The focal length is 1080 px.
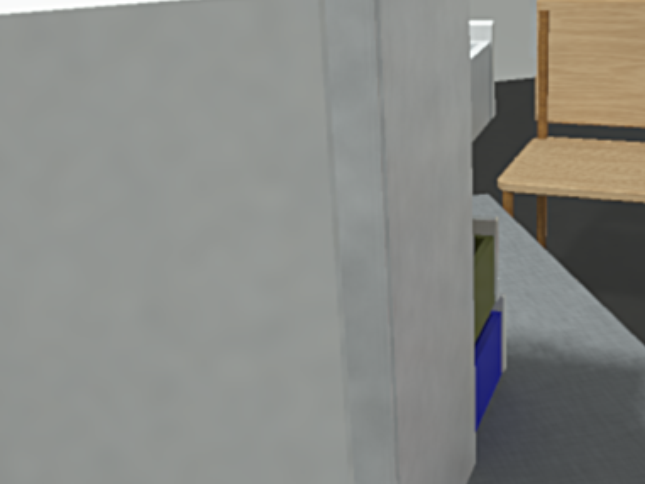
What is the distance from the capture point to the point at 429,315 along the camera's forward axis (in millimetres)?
843

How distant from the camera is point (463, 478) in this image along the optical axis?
1.004 meters

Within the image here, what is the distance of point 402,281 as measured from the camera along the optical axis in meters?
0.765

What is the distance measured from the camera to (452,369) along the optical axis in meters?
0.933

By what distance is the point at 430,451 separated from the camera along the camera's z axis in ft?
2.890

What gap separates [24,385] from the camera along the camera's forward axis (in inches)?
14.24

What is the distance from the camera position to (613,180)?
2.656m

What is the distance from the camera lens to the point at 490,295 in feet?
3.642

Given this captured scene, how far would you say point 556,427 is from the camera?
1103mm
